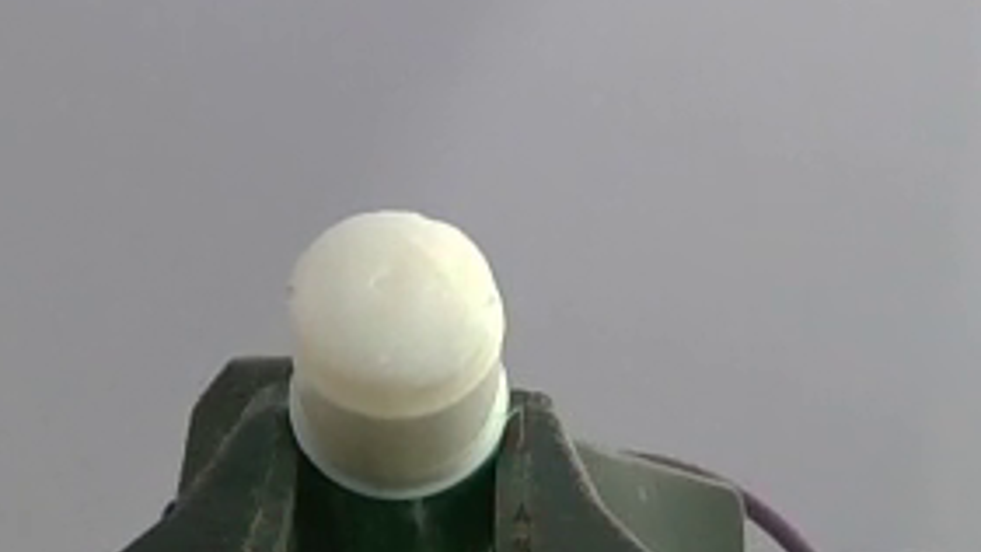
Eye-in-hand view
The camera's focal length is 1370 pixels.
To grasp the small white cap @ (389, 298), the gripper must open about 17 mm.
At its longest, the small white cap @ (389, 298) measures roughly 25 mm.
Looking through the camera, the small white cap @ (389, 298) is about 110 mm away.
